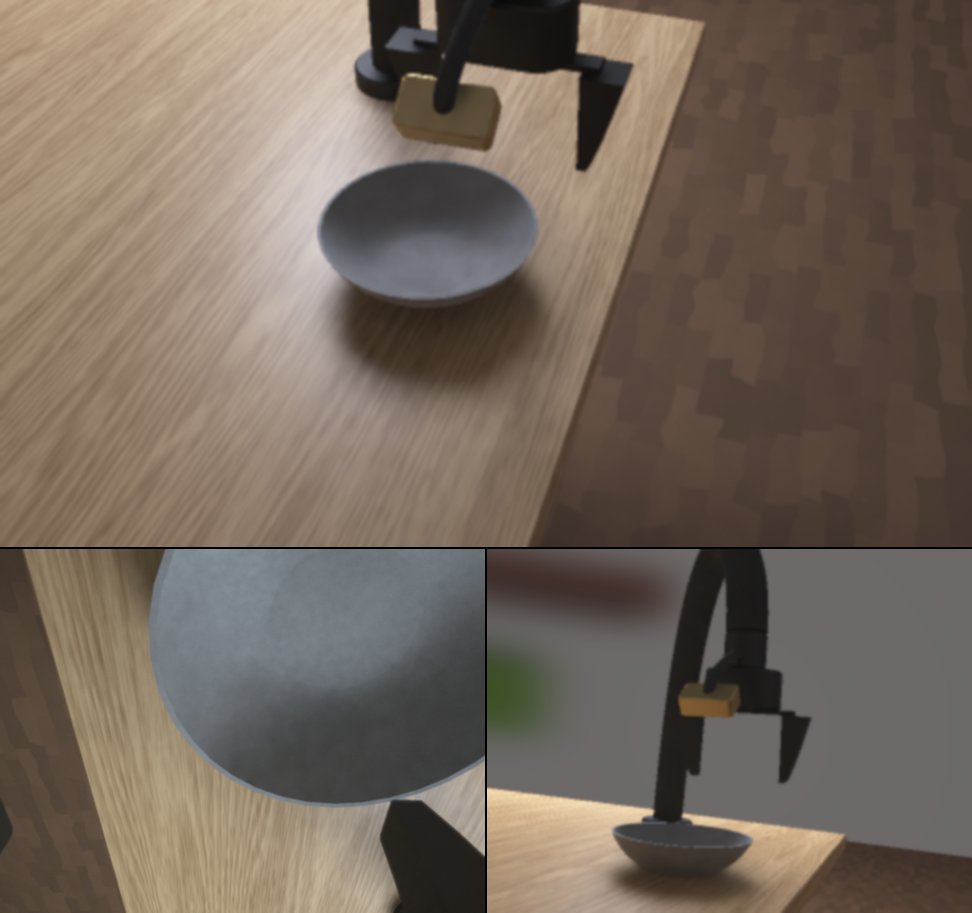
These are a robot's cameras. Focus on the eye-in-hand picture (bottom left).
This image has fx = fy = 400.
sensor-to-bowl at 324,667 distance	8.3 inches
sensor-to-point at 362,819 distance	11.3 inches
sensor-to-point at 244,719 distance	8.4 inches
